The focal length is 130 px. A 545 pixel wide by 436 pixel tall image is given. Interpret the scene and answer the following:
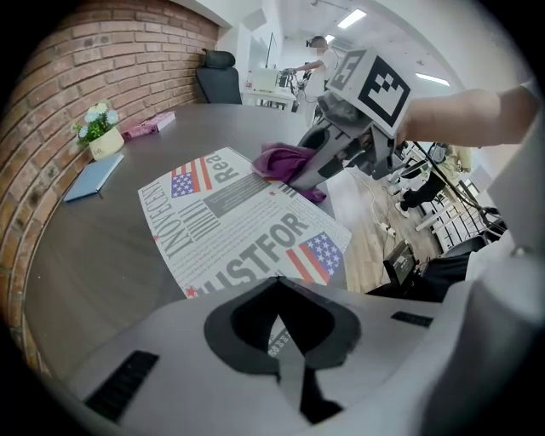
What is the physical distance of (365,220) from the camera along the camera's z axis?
1.33 m

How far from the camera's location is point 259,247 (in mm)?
123

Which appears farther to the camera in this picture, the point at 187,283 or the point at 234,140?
the point at 234,140

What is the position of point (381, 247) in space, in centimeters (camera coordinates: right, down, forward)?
(115.5, 34.2, 113.2)

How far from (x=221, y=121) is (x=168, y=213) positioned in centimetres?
43.2

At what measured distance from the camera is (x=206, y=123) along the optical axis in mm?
360

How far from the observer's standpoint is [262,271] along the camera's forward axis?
0.11m

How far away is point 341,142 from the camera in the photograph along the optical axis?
0.12 m

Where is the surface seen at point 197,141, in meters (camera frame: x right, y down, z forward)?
(-0.202, -0.195, 0.282)

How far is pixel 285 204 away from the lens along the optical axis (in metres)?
0.16

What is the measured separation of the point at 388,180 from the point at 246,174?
123.69 inches

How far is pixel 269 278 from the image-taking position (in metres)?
0.11

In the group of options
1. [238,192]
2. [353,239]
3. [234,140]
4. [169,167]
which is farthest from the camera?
[353,239]

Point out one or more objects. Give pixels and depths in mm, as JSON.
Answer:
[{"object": "cloth", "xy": [286, 160], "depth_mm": 161}, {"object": "cover", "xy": [238, 221], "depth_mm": 135}]

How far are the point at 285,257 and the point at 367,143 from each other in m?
0.15

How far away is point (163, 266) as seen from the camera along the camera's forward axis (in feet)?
0.40

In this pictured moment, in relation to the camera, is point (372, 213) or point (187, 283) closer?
point (187, 283)

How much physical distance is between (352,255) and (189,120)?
1424mm
